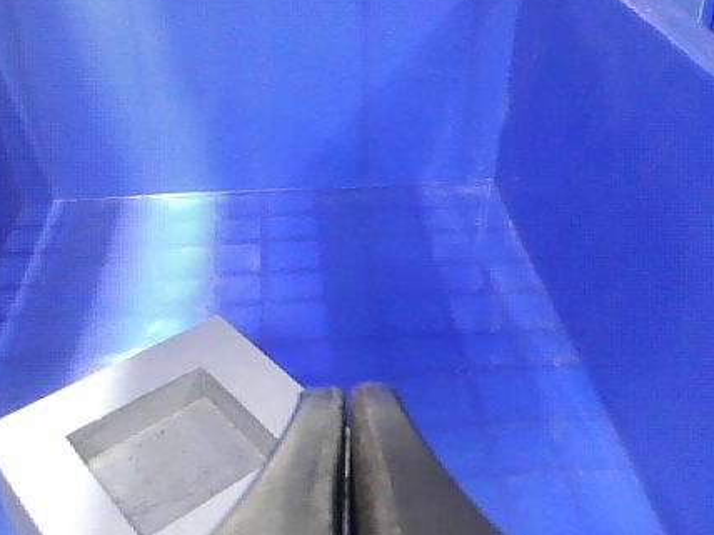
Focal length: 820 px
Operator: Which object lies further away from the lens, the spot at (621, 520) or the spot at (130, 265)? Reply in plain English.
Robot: Probably the spot at (130, 265).
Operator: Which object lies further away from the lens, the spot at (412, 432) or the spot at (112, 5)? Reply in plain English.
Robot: Probably the spot at (112, 5).
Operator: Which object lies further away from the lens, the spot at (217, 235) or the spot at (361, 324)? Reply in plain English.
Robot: Probably the spot at (217, 235).
